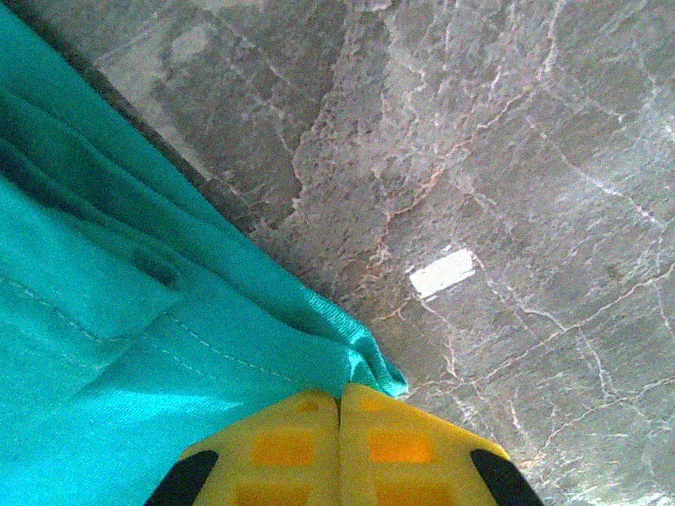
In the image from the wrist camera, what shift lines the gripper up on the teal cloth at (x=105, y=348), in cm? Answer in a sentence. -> The sideways and vertical offset from the gripper's axis to the teal cloth at (x=105, y=348) is 4.3 centimetres to the left and 2.4 centimetres up.
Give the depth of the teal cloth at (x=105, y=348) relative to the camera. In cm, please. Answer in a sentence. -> The distance between the camera and the teal cloth at (x=105, y=348) comes out to 7.4 centimetres.
